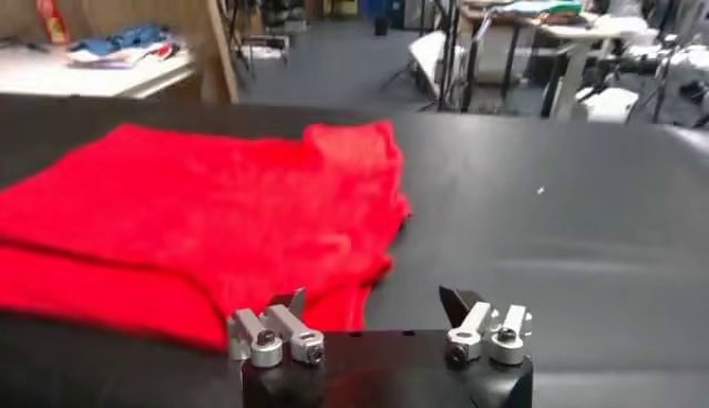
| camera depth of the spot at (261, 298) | 13.5 in |
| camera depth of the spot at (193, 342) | 12.3 in |
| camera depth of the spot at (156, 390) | 11.0 in |
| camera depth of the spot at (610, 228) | 17.9 in |
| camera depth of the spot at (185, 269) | 14.7 in |
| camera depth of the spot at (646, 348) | 12.1 in |
